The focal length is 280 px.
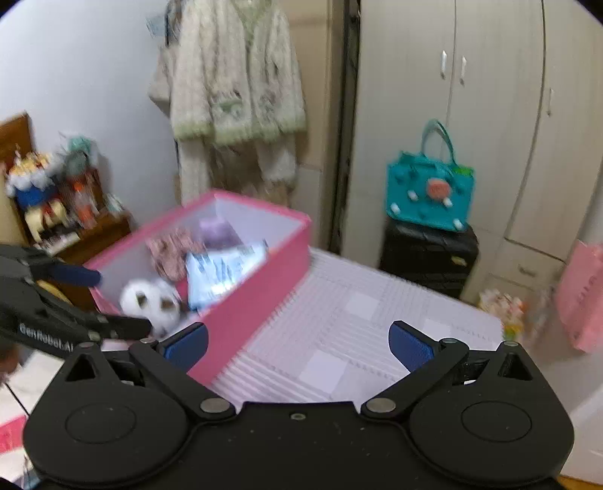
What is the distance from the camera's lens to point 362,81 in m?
0.848

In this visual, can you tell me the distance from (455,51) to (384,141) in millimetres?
457

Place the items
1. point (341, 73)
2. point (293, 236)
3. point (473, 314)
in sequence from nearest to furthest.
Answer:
point (293, 236) < point (473, 314) < point (341, 73)

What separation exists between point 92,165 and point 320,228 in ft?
3.793

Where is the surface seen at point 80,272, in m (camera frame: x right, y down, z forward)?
(-0.201, 0.010, 0.203)

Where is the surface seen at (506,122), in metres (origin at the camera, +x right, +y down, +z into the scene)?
(0.721, -0.477, 0.678)

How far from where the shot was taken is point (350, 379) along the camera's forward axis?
315 mm

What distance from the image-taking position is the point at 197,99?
0.741 meters

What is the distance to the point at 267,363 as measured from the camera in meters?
0.331

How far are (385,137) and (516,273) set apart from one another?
0.793 meters

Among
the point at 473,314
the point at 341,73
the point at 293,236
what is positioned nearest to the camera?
the point at 293,236

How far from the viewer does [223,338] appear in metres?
0.294

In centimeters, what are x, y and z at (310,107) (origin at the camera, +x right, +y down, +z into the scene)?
(5.7, -67.2, 109.8)

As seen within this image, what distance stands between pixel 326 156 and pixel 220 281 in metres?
1.007

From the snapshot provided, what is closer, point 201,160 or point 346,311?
point 346,311

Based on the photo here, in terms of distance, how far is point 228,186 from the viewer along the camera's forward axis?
1489mm

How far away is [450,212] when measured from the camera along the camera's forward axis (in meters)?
0.810

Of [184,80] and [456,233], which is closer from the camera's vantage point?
[184,80]

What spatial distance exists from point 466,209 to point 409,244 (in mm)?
232

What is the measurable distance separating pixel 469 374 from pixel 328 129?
1228 mm

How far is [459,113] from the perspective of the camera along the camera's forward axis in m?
0.753

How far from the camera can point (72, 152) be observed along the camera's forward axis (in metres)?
0.809

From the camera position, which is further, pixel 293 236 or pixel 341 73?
pixel 341 73
